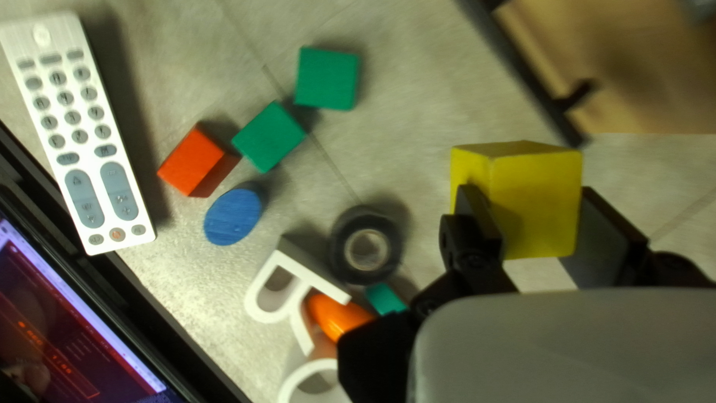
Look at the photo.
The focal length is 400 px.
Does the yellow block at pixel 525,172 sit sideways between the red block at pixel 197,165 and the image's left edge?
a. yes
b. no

b

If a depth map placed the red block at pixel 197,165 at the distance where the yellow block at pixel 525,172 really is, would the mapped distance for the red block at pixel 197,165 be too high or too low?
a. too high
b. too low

b

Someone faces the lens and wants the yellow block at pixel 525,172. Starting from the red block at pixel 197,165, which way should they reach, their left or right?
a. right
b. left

b

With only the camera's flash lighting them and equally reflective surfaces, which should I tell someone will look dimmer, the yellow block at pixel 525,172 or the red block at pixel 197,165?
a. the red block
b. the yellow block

a

